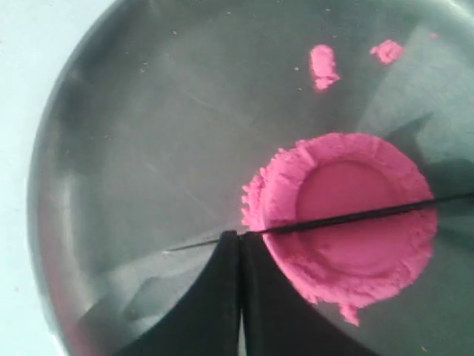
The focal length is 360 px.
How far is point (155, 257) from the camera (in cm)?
16.7
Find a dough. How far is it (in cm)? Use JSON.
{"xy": [348, 253], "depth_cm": 14.6}
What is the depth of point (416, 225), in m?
0.147
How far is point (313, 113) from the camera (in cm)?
18.1
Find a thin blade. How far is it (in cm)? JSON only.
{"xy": [355, 215], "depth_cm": 14.6}
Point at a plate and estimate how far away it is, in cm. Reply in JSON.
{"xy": [149, 148], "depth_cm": 17.5}
